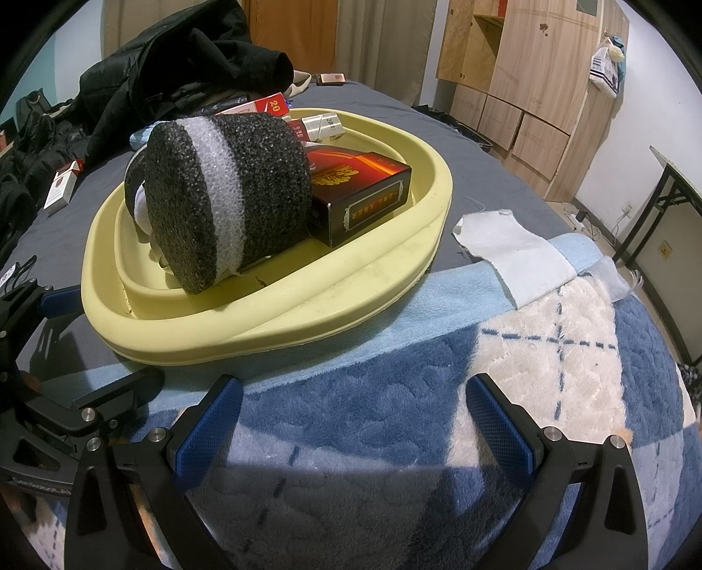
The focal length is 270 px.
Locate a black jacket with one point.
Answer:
[176, 65]

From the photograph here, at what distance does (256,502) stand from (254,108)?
0.30 meters

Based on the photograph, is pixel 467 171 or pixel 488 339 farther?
pixel 467 171

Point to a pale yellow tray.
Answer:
[351,298]

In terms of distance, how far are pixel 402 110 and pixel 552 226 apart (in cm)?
31.6

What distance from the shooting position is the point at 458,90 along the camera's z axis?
5.288 ft

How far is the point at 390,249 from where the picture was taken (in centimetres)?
10.9

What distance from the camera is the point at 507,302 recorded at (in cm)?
13.1

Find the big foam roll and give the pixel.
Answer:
(224, 197)

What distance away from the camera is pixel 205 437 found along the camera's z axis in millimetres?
71

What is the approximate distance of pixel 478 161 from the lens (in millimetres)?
276

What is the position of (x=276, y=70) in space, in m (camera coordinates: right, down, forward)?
(-0.121, -0.383, 0.326)

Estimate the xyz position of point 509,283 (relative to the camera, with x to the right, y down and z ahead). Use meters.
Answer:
(0.091, -0.010, 0.139)

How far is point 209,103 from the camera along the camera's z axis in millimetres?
332

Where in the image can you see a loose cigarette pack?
(61,188)

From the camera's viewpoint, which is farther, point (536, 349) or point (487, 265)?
point (487, 265)

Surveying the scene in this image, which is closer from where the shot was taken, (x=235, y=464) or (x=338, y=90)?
(x=235, y=464)

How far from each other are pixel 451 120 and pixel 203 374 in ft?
7.49

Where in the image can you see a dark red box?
(364, 192)

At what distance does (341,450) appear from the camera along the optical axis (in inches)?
3.58

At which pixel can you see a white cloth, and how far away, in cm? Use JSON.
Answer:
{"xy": [513, 250], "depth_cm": 15.5}

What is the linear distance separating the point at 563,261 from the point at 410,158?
0.13 meters

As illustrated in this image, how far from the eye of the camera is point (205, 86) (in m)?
0.31
